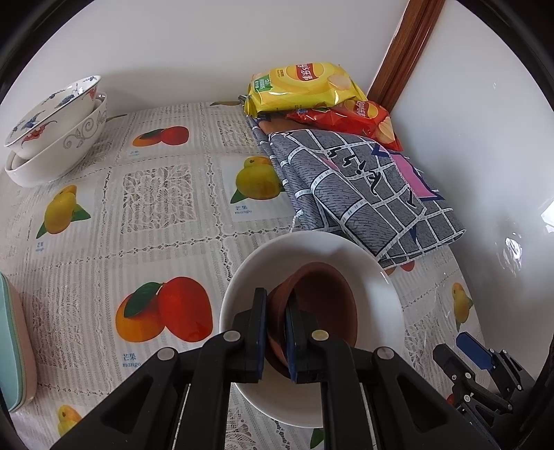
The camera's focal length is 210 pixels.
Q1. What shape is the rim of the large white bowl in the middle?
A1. The rim of the large white bowl is round.

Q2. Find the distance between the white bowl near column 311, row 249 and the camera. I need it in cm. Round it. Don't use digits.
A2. Fourteen centimetres

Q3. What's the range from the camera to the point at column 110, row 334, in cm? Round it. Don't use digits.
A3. Twelve centimetres

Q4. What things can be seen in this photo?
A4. There are white bowls, a brown bowl, a yellow packet, a red packet, a grey patterned cloth, a fruit-print table covering and a black gripper.

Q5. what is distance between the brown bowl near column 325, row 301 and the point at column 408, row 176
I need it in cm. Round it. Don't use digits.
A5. Twenty-five centimetres

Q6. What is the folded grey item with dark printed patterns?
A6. A folded cloth

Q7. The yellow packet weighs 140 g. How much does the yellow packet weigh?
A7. The yellow packet weighs 140 g.

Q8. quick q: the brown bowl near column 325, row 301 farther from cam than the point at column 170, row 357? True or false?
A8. True

